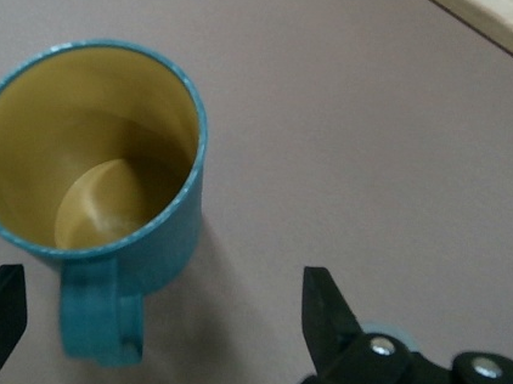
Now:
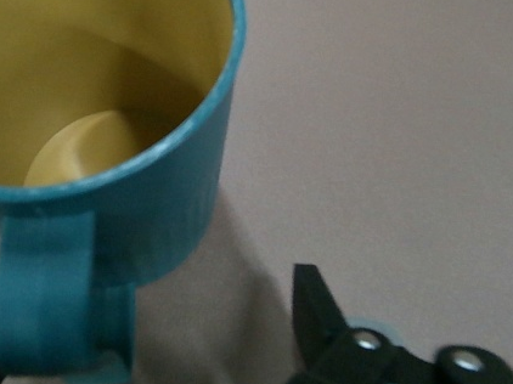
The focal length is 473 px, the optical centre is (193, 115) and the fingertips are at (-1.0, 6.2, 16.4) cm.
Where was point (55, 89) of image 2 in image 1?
[77, 150]
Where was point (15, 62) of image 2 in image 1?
[51, 139]
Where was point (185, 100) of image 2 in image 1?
[172, 152]
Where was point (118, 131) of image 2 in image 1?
[123, 176]
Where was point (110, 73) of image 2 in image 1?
[116, 135]
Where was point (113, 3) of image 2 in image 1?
[119, 95]
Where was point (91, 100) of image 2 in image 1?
[103, 153]
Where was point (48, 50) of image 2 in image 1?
[73, 127]
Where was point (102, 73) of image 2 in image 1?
[111, 136]
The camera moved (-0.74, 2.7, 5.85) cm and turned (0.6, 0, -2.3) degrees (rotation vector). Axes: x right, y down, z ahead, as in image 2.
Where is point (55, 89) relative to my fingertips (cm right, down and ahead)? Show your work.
Same point in image 1: (77, 150)
Lens distortion: small
Corrected for the turn = (77, 150) rotated by (-0.6, 0, 2.3) degrees = (75, 150)
Shift in y = 150 - 89 = 61 px
Pixels from centre = 150 - 115 = 35 px
Depth = (focal length * move down - pixels from centre * move ahead) / shift = (473 * 2.7 - 35 * 5.85) / 61 = (1277.1 - 204.75) / 61 = 1072.35 / 61 = 17.6 cm
Right of the camera = (x - centre x) * depth / focal length = (55 - 193) * 17.6 / 473 = -5.1 cm
Down from the camera = (y - centre y) * depth / focal length = (89 - 115) * 17.6 / 473 = -1.0 cm
Offset = (right, down, depth) - fingertips = (-5.1, -1.0, 17.6) - (-1.0, 6.2, 16.4) = (-4.1, -7.2, 1.2) cm
Between the fingers? no
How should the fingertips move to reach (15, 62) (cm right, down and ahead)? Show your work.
Same point in image 1: (51, 139)
Lens distortion: small
Corrected for the turn = (51, 139) rotated by (-0.6, 0, 2.3) degrees = (50, 138)
Shift in y = 138 - 62 = 76 px
Pixels from centre = 138 - 115 = 23 px
Depth = (focal length * move down - pixels from centre * move ahead) / shift = (473 * 2.7 - 23 * 5.85) / 76 = (1277.1 - 134.55) / 76 = 1142.55 / 76 = 15.0 cm
Right of the camera = (x - centre x) * depth / focal length = (15 - 193) * 15.0 / 473 = -5.6 cm
Down from the camera = (y - centre y) * depth / focal length = (62 - 115) * 15.0 / 473 = -1.7 cm
Offset = (right, down, depth) - fingertips = (-5.6, -1.7, 15.0) - (-1.0, 6.2, 16.4) = (-4.6, -7.9, -1.4) cm
Between the fingers? no
